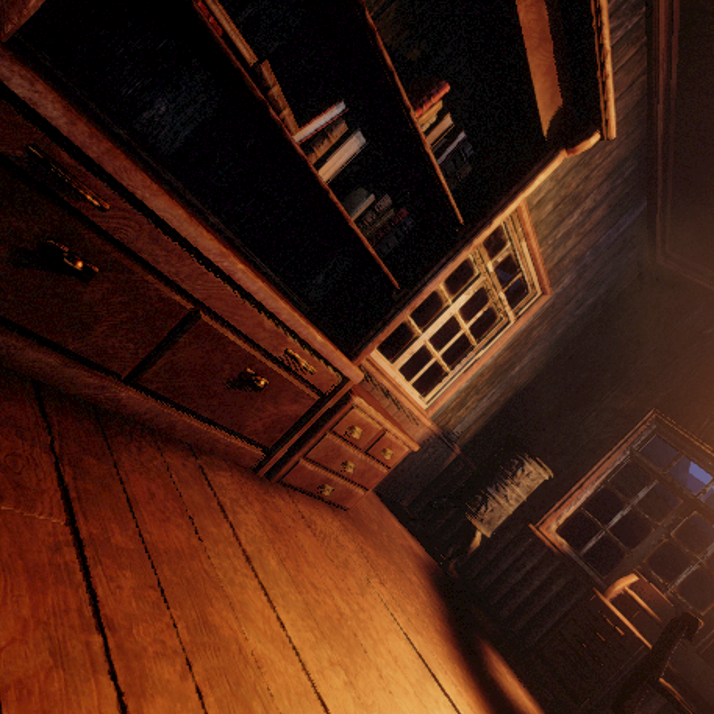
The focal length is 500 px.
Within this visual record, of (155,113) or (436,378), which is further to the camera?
(436,378)

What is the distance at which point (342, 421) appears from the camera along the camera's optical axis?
113 inches

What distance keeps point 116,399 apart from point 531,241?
10.2ft

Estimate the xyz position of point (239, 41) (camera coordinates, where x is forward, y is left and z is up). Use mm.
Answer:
(1917, 410, 1121)

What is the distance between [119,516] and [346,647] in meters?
1.03

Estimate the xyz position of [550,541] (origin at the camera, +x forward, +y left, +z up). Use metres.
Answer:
(4.43, -1.82, -1.73)

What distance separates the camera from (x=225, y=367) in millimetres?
2267

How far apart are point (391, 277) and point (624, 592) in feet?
11.2

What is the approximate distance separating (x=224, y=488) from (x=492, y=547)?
3.35m

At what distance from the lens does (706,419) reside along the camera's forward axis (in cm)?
434

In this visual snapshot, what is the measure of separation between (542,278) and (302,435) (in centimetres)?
260

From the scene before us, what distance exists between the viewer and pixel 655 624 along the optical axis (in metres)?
3.72

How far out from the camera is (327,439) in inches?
113

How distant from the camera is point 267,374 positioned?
242cm

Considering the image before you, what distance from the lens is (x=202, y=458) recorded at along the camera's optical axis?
2.38m

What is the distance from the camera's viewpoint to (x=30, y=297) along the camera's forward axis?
171cm

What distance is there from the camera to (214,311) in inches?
82.5

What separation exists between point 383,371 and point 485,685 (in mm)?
2151

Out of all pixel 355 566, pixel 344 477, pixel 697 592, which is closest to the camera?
pixel 355 566

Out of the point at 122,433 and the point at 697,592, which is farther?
the point at 697,592

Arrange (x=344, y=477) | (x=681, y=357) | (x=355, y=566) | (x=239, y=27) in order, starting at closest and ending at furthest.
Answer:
(x=239, y=27) < (x=355, y=566) < (x=344, y=477) < (x=681, y=357)

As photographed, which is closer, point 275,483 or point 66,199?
point 66,199

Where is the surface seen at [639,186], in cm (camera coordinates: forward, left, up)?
(438, -253, 150)
